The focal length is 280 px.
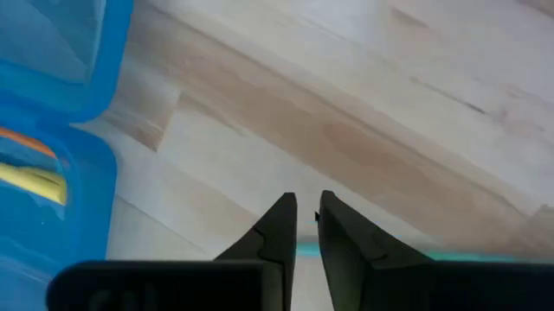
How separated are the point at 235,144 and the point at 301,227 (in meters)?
0.061

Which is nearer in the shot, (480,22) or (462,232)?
(480,22)

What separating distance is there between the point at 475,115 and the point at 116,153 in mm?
203

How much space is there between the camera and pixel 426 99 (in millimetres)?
132

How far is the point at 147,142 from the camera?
0.173 m

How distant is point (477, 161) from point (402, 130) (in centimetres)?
3.7

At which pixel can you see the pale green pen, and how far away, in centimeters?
[305, 251], 16.4 centimeters

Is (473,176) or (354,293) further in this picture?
(473,176)

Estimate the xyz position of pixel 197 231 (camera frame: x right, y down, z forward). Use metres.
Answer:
(-0.052, 0.048, 0.179)

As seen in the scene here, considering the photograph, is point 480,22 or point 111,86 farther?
point 111,86

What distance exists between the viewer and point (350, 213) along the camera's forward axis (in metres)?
0.085

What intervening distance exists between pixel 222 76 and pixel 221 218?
84mm

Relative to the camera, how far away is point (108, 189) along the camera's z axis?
0.578 ft

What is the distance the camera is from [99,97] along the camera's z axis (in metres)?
0.151

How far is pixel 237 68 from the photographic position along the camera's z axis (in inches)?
5.92

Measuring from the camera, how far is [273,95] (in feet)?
0.488

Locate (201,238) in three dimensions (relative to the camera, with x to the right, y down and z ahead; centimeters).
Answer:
(-5.0, 5.2, 17.9)

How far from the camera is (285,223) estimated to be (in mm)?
77
